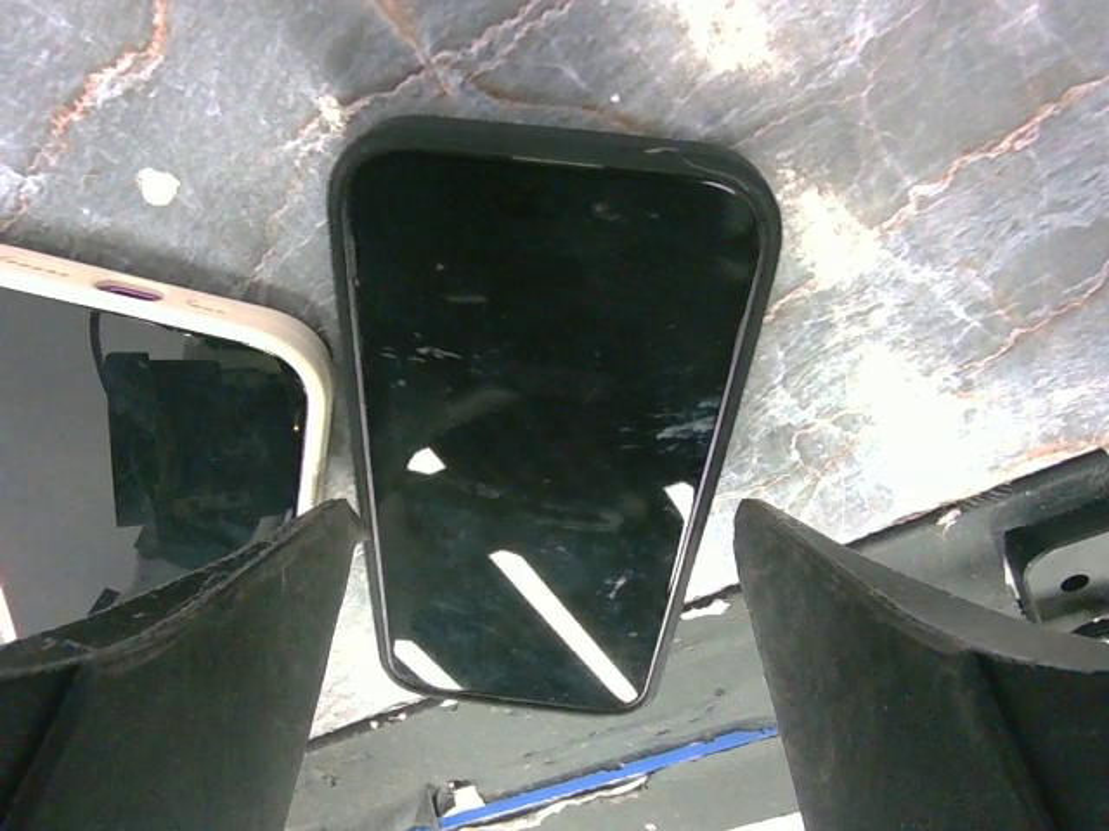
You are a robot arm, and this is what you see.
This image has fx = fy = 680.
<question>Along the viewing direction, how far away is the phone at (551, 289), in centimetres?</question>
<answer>12.1 centimetres, roughly.</answer>
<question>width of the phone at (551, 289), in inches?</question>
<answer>Just about 3.0 inches.</answer>
